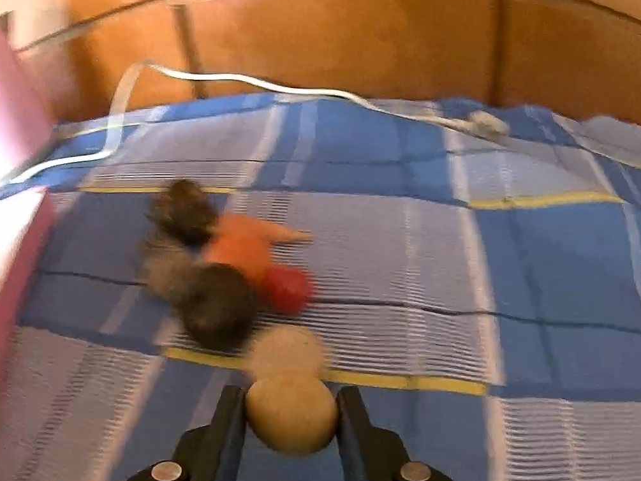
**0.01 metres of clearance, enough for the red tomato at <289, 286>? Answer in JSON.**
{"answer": false}

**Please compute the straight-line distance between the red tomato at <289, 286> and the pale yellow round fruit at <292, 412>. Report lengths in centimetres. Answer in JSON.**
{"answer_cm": 10.5}

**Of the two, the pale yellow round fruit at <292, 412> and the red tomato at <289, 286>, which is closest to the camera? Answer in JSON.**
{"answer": "pale yellow round fruit"}

